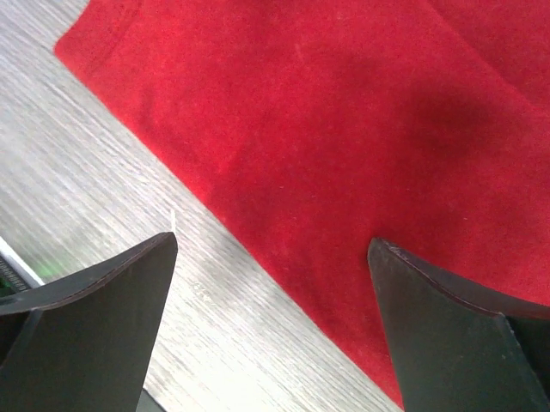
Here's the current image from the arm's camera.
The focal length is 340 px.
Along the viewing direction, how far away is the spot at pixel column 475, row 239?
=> Roughly 0.135 m from the viewpoint.
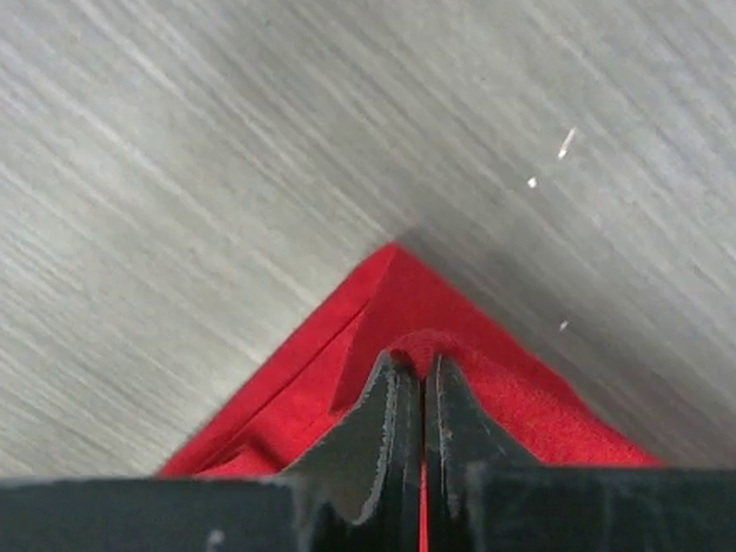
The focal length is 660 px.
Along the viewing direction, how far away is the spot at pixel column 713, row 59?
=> Roughly 0.213 m from the viewpoint.
